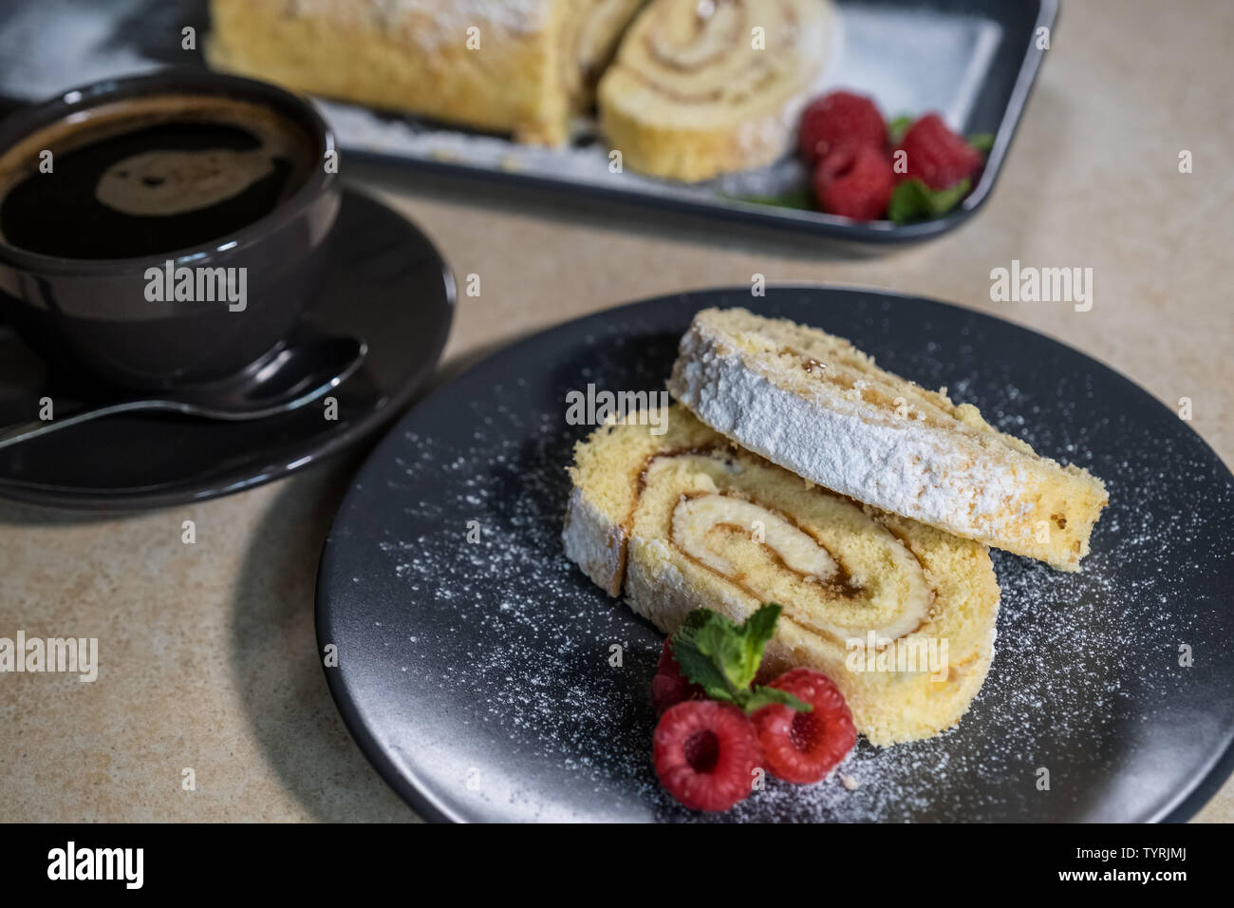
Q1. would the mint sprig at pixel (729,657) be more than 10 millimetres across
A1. yes

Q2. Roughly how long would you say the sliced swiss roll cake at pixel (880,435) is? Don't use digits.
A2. ninety-one millimetres

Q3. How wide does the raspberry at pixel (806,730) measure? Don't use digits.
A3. twenty-one millimetres

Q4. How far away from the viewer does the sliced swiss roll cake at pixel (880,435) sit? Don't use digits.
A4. three hundred sixty-eight millimetres

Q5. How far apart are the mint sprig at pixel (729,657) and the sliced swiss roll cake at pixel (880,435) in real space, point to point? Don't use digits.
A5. fifty-eight millimetres

